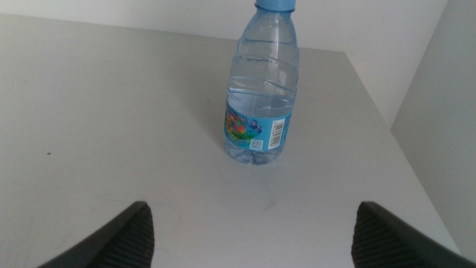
Q1. Approach-axis distance from fingertips to the bottle at pixel (x=263, y=73), please. Give it in centimeters. Answer in JSON.
A1. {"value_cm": 18.5}

Q2. which direction should the robot hand go, and how much, to face the bottle at pixel (x=263, y=73) straight on
Give it in centimeters. Answer in JSON. Positive means right and up.
A2. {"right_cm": 1.4, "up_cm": 2.0}

